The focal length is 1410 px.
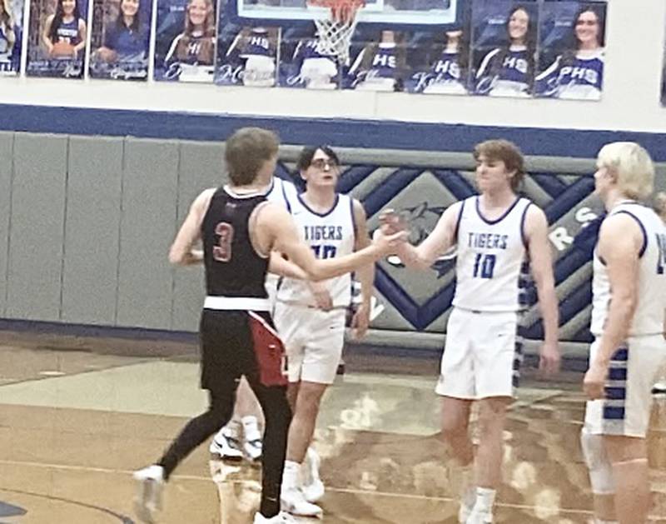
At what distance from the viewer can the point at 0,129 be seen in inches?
554

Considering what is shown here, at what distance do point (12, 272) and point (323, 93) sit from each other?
3.53 m

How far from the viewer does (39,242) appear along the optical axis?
546 inches

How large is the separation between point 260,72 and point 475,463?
817cm

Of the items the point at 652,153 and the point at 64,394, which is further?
the point at 652,153

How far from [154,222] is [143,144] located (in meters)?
0.76

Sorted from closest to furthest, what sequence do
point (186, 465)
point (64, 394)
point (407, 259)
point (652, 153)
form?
point (407, 259) → point (186, 465) → point (64, 394) → point (652, 153)

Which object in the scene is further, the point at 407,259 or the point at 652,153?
the point at 652,153

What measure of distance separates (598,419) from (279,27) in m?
9.02

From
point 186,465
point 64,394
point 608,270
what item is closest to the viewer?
point 608,270

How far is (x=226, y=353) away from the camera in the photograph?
18.4ft

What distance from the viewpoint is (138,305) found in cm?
1364

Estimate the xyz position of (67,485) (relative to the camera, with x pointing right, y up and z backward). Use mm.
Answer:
(-1283, -1080, -6820)

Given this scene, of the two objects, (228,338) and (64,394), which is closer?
(228,338)

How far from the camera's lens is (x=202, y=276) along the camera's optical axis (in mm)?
13422

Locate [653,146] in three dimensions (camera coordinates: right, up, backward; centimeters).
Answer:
(295, 107, -1298)

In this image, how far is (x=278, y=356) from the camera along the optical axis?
5582 millimetres

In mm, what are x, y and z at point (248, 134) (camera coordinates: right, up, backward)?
(-339, 510, -5648)

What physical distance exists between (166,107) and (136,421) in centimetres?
572

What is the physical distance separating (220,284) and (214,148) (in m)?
7.96

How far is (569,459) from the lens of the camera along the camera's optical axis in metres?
8.29

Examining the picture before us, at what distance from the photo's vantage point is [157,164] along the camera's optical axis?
44.4ft

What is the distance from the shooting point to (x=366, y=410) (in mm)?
9984
